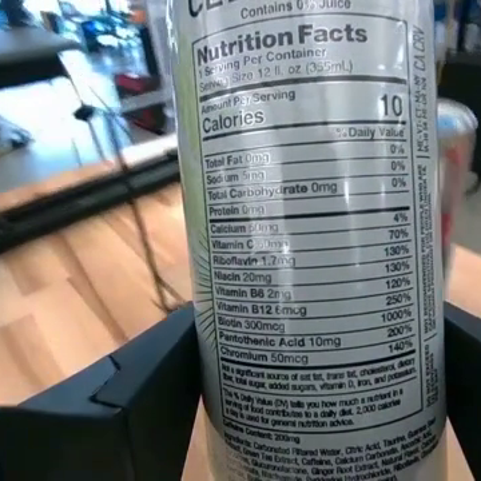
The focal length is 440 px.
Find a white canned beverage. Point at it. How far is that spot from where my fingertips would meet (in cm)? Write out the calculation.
Where the fingertips would meet: at (322, 316), depth ~ 10.9 cm
White canned beverage: at (306, 75), depth ~ 7.2 cm
Forward = object depth - fingertip depth = 7.2 - 10.9 = -3.7 cm
Right of the fingertips ~ -0.6 cm
Down from the fingertips ~ -4.6 cm
Straight-line distance = sqrt(forward**2 + right**2 + down**2) = sqrt((-3.7)**2 + (-0.6)**2 + (-4.6)**2) = 5.9 cm
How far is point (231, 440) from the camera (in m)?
0.082
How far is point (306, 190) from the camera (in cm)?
7.3
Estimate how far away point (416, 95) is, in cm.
7.9
